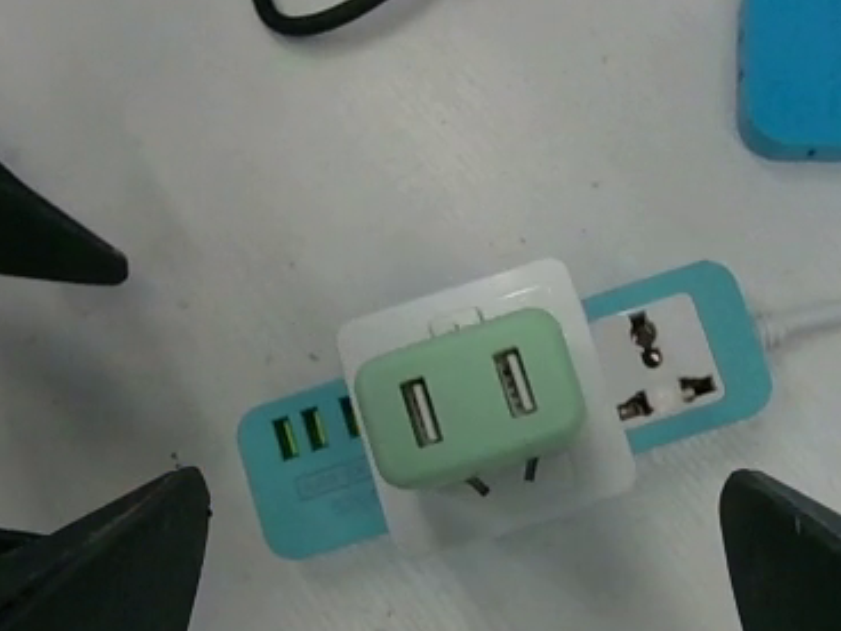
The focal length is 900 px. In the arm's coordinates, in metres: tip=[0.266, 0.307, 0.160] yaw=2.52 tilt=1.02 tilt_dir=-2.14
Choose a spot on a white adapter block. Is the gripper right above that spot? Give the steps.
White adapter block: pixel (593, 472)
Spot straight below the gripper: (470, 494)
Error right in the image ≈ 0.026 m
Error up in the image ≈ 0.007 m
Image right, in the arm's axes = (cos(yaw), sin(yaw)) = (cos(2.52), sin(2.52)) = (-0.813, 0.582)
Image up, in the arm's axes = (-sin(yaw), cos(yaw)) = (-0.582, -0.813)
Move = error right · image right + error up · image up = 0.026 · (-0.813, 0.582) + 0.007 · (-0.582, -0.813) = (-0.025, 0.009) m
Goal = tip + move = (0.266, 0.307) + (-0.025, 0.009) = (0.241, 0.316) m
Distance to move = √((-0.025)² + 0.009²) = 0.027 m
Lined up (within 0.02 m)? 0.027 ≥ 0.02, so no
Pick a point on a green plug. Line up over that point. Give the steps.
Green plug: pixel (481, 398)
Spot straight below the gripper: (470, 494)
Error right in the image ≈ 0.002 m
Error up in the image ≈ 0.018 m
Image right, in the arm's axes = (cos(yaw), sin(yaw)) = (cos(2.52), sin(2.52)) = (-0.813, 0.582)
Image up, in the arm's axes = (-sin(yaw), cos(yaw)) = (-0.582, -0.813)
Move = error right · image right + error up · image up = 0.002 · (-0.813, 0.582) + 0.018 · (-0.582, -0.813) = (-0.012, -0.013) m
Goal = tip + move = (0.266, 0.307) + (-0.012, -0.013) = (0.254, 0.294) m
Distance to move = √((-0.012)² + (-0.013)²) = 0.018 m
Lined up to begin with (within 0.02 m)? 0.018 < 0.02, so yes
